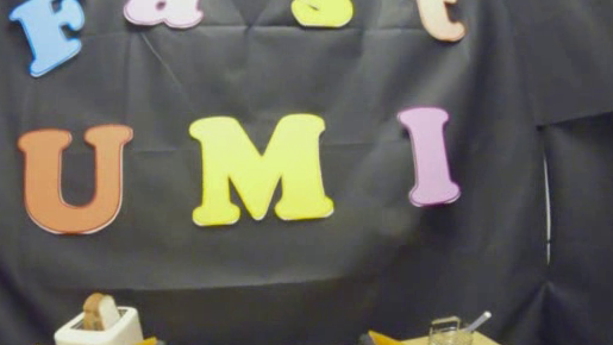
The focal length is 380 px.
The camera depth at point <439, 79> is 103.1 centimetres.
Point <225, 46> appears at a camera distance of 95.9 centimetres.
The segment joining point <264, 270> and point <258, 230> has a length of 11.3 centimetres.
The camera depth at point <489, 189> is 102.1 centimetres.
Point <4, 311> sits 73.0 centimetres from the camera.
Out of point <264, 270> and point <525, 5>, the one further from the camera is point <525, 5>.
Along the camera's viewing axis, point <258, 230> is 90.4 centimetres out.
